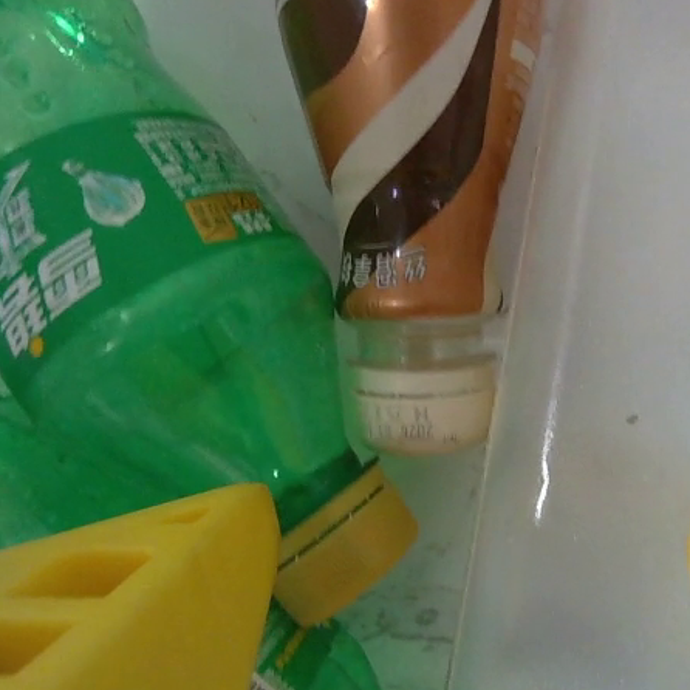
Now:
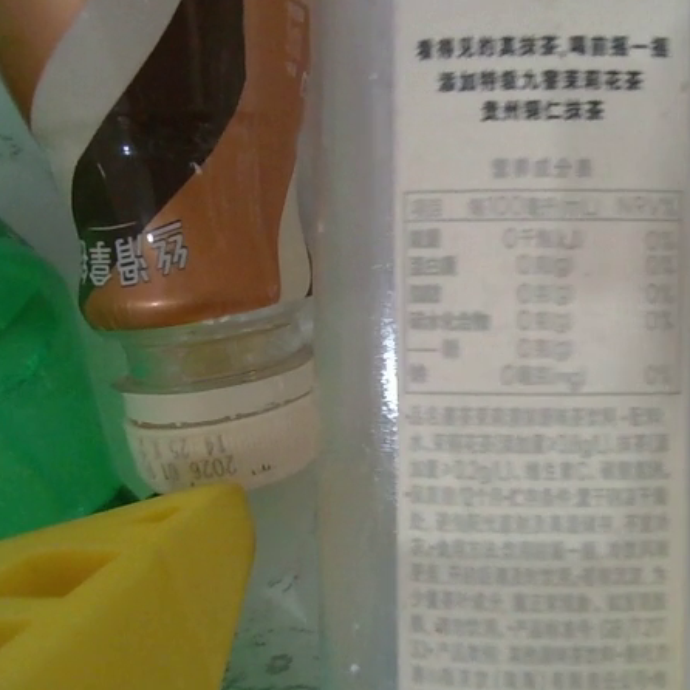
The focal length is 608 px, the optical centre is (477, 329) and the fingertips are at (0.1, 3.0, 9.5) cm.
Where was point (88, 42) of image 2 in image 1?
[387, 123]
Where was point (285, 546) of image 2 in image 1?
[444, 516]
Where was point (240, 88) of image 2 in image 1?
[478, 154]
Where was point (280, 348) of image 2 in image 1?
[471, 349]
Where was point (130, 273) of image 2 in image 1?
[384, 280]
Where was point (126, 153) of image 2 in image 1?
[394, 197]
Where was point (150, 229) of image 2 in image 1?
[402, 250]
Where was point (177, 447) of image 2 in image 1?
[393, 412]
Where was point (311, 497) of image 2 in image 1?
[471, 477]
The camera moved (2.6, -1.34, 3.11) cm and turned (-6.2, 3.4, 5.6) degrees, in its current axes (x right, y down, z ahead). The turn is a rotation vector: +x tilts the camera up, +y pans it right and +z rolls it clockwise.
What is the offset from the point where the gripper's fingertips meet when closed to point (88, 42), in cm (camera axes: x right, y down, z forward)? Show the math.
In image 1: (387, 123)
Lens distortion: small
Corrected for the turn = (387, 123) rotated by (6.2, -3.4, -5.6) degrees = (321, 56)
Disparity in x = 321 - 88 = 233 px
Pixels from centre = 321 - 477 = -156 px
Depth = (focal length * move right - pixels from centre * move ahead) / disparity = (608 * 2.6 - (-156) * 3.11) / 233 = (1580.8 - (-485.16)) / 233 = 2065.96 / 233 = 8.9 cm
Right of the camera = (x - centre x) * depth / focal length = (88 - 477) * 8.9 / 608 = -5.7 cm
Down from the camera = (y - centre y) * depth / focal length = (42 - 329) * 8.9 / 608 = -4.2 cm
From the fingertips = (right, down, depth) - fingertips = (-5.7, -4.2, 8.9) - (0.1, 3.0, 9.5) = (-5.8, -7.2, -0.6) cm
Between the fingers? no
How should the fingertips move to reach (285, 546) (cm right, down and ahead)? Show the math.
In image 1: (444, 516)
Lens distortion: small
Corrected for the turn = (444, 516) rotated by (6.2, -3.4, -5.6) degrees = (424, 451)
Disparity in x = 424 - 285 = 139 px
Pixels from centre = 424 - 477 = -53 px
Depth = (focal length * move right - pixels from centre * move ahead) / disparity = (608 * 2.6 - (-53) * 3.11) / 139 = (1580.8 - (-164.83)) / 139 = 1745.63 / 139 = 12.6 cm
Right of the camera = (x - centre x) * depth / focal length = (285 - 477) * 12.6 / 608 = -4.0 cm
Down from the camera = (y - centre y) * depth / focal length = (546 - 329) * 12.6 / 608 = 4.5 cm
From the fingertips = (right, down, depth) - fingertips = (-4.0, 4.5, 12.6) - (0.1, 3.0, 9.5) = (-4.1, 1.5, 3.1) cm
Between the fingers? no
